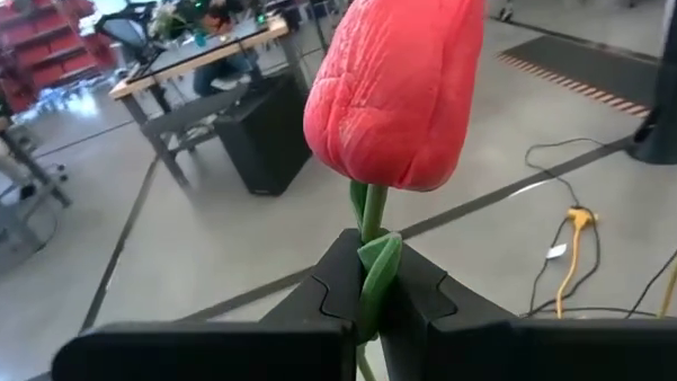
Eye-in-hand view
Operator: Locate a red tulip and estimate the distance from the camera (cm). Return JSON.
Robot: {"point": [398, 80], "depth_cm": 7}
